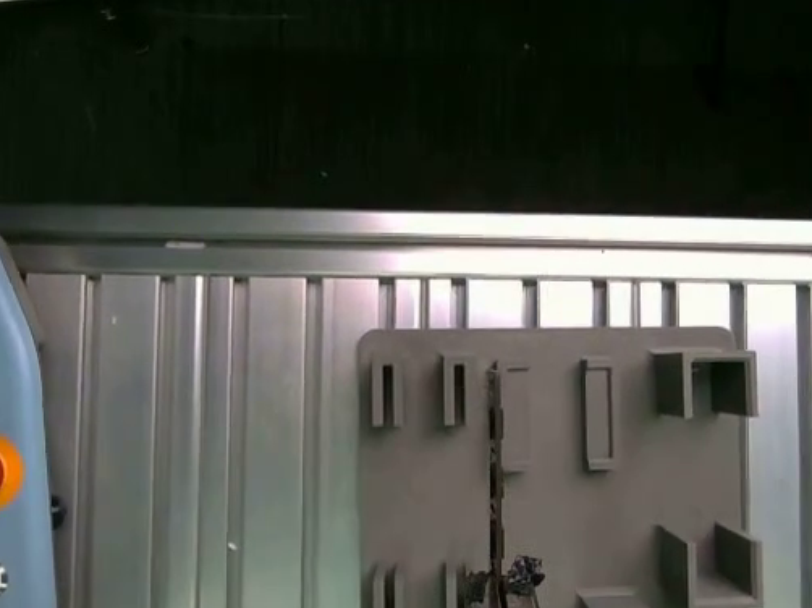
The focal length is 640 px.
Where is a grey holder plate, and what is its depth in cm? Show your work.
Pixel: (623, 429)
Opposite edges: (361, 498), (743, 498)
Span in the image = 743 - 361 = 382 px
Actual span ≈ 20.9 cm
Distance = focal length · actual span / span in the image = 640 · 20.9 / 382 = 35.0 cm
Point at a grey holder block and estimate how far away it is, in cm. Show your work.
Pixel: (712, 578)
Opposite edges: (658, 569), (760, 566)
Span in the image = √((760 - 658)² + (569 - 566)²) = 102 px
Actual span ≈ 5.1 cm
Distance = focal length · actual span / span in the image = 640 · 5.1 / 102 = 32.0 cm
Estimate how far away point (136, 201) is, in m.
1.119
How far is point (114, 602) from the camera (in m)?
0.337
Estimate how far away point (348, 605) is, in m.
0.343
